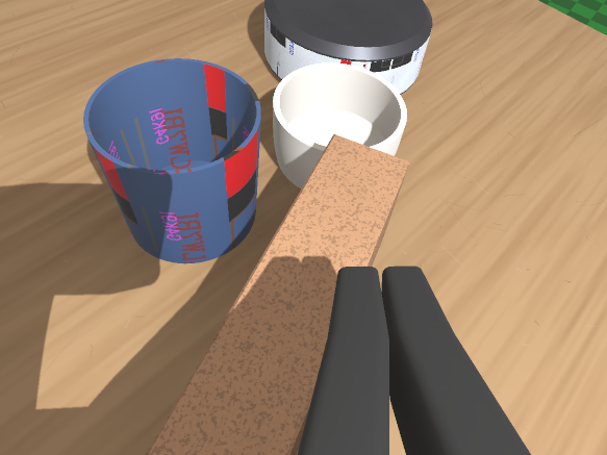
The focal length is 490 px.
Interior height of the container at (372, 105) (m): 0.024
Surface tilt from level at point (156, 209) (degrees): 88
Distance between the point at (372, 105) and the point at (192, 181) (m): 0.107
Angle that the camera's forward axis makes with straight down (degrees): 35
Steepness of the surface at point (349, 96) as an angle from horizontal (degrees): 87
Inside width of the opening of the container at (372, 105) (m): 0.050
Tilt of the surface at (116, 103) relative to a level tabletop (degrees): 88
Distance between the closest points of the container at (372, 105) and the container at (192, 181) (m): 0.013
